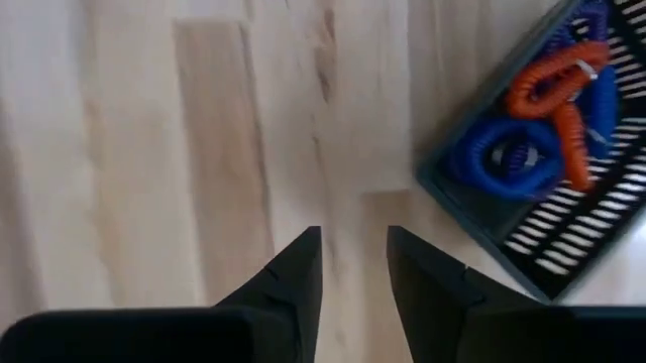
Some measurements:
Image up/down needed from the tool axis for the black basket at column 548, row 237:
Down.
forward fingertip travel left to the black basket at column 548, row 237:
0.08 metres.
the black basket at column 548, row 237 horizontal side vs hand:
Right.
